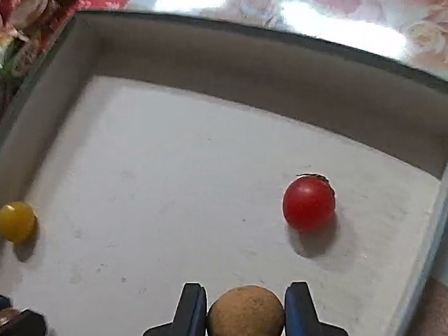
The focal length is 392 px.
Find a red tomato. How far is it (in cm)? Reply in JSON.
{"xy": [308, 203], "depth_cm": 14.0}
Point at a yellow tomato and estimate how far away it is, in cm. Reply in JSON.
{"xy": [16, 220], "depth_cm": 18.1}
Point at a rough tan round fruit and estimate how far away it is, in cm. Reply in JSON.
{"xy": [247, 324], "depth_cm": 11.8}
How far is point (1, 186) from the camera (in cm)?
19.3
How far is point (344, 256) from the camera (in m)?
0.15
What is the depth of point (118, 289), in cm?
16.9
